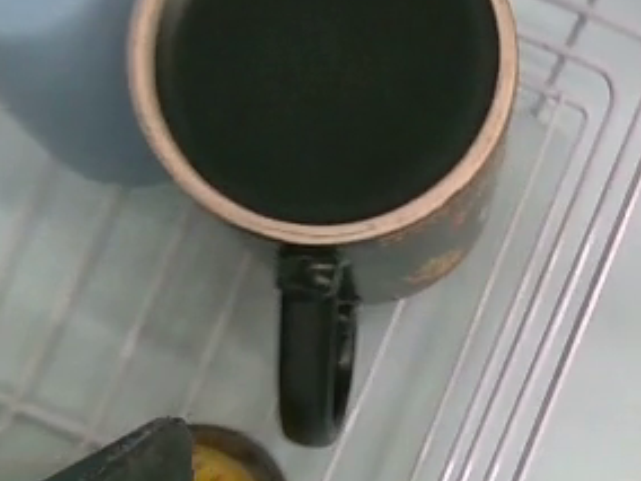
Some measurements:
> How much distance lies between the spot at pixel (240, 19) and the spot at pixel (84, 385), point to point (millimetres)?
182 millimetres or so.
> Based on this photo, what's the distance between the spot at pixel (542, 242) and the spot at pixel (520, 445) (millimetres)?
approx 86 millimetres
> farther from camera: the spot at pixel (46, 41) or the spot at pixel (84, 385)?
the spot at pixel (84, 385)
